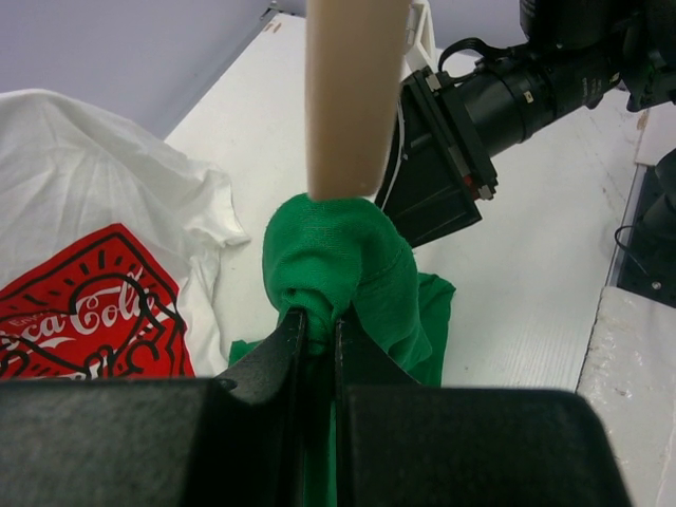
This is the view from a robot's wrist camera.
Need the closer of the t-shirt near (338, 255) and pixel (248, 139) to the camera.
t-shirt near (338, 255)
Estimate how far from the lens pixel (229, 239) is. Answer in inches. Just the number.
22.2
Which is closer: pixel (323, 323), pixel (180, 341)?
pixel (323, 323)
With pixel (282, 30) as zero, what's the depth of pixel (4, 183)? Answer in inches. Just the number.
-17.6
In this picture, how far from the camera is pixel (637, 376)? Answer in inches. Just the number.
17.6
